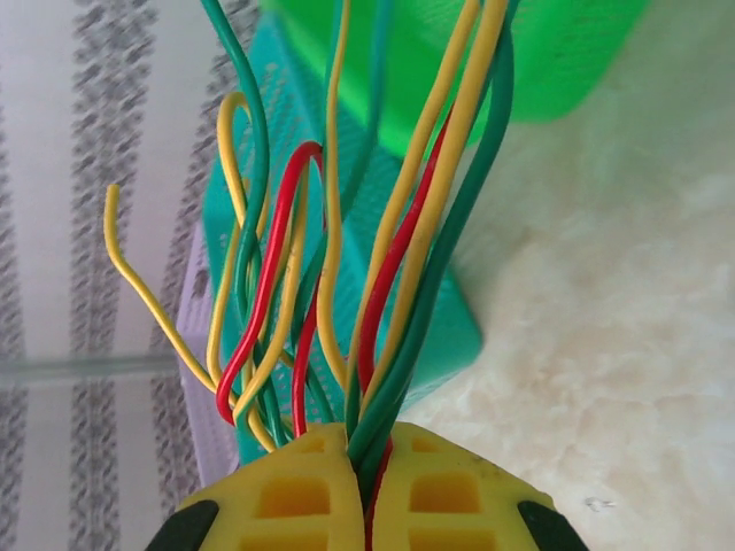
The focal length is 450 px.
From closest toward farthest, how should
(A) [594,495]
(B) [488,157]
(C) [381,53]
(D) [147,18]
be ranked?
(B) [488,157] < (A) [594,495] < (C) [381,53] < (D) [147,18]

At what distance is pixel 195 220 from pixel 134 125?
177 mm

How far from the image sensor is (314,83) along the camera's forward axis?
1.126 ft

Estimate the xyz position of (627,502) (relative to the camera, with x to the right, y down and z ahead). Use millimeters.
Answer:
(130, 111, 224)

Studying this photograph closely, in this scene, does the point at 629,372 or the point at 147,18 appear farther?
the point at 147,18

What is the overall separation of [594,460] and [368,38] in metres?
0.30

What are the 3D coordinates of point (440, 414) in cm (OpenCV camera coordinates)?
(5.5, 10.1, 34.0)

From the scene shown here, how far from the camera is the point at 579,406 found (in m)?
0.25

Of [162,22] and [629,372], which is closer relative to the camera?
[629,372]

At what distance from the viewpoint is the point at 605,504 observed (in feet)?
0.77

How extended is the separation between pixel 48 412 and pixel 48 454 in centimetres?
7.5

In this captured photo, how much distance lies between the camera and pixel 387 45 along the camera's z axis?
1.041 ft

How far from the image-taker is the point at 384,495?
0.214 ft

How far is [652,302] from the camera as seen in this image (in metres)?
0.22

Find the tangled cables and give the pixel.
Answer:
(391, 254)

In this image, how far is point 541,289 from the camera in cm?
26.8

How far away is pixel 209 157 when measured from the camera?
1.996 feet

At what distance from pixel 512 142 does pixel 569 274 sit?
0.09m
